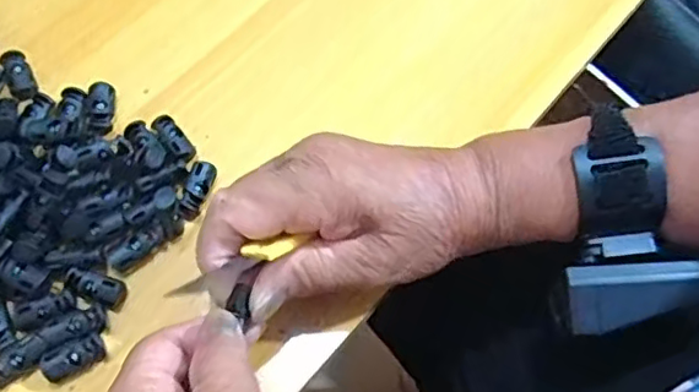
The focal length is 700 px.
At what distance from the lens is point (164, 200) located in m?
0.344

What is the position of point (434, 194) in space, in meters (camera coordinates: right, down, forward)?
(0.036, -0.001, 0.296)

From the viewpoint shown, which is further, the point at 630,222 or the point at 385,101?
the point at 385,101

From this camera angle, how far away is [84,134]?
1.166 ft

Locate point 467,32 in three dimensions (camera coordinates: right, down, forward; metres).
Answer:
(0.071, -0.098, 0.416)

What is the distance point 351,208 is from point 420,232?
1.28 inches

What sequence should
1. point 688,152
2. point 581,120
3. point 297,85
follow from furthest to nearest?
point 297,85
point 581,120
point 688,152

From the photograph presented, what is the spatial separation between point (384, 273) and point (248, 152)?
115 millimetres

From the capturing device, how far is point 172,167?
351 millimetres

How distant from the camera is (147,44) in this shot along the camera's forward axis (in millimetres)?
393

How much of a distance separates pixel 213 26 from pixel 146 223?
13.5 cm

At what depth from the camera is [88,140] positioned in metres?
0.353

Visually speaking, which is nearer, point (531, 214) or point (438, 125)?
point (531, 214)

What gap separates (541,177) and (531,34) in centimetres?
14.9

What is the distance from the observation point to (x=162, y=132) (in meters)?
0.362

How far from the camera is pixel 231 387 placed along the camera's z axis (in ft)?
0.807

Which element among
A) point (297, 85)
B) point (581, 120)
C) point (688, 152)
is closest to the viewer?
point (688, 152)

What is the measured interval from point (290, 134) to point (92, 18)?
13.9 cm

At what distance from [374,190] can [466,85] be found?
0.147 m

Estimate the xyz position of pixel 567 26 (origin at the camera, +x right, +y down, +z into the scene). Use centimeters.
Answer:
(13.1, -10.2, 42.0)

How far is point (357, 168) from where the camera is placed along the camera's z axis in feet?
0.935

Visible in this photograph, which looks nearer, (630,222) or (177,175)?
(630,222)

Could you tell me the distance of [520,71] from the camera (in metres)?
0.412
